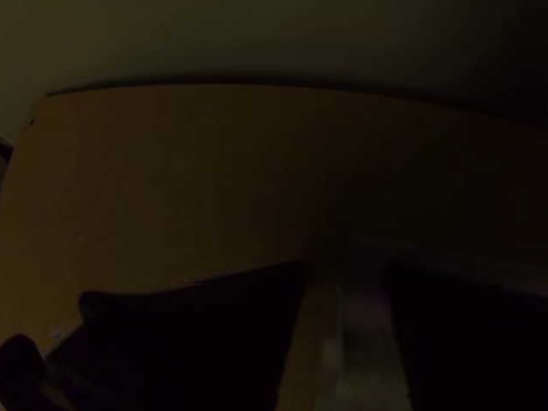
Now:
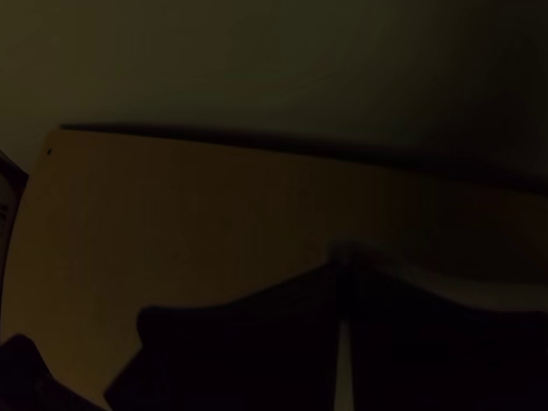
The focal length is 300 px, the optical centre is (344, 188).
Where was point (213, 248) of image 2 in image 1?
[189, 215]
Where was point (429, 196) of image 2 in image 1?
[498, 137]
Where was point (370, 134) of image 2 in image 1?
[414, 51]
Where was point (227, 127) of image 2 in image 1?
[218, 55]
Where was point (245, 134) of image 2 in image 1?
[243, 64]
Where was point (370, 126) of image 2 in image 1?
[414, 37]
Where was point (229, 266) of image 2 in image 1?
[210, 241]
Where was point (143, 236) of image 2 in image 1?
[106, 204]
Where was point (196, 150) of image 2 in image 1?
[178, 88]
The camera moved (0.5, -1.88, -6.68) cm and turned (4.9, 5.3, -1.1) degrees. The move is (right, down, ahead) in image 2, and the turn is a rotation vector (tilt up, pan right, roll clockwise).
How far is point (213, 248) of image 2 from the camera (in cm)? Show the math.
Match in image 1: (189, 215)
Lens distortion: too large to triangulate
Estimated depth ≈ 18.1 cm
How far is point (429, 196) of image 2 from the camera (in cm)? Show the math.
Match in image 1: (498, 137)
Lens distortion: too large to triangulate
Estimated depth ≈ 21.5 cm
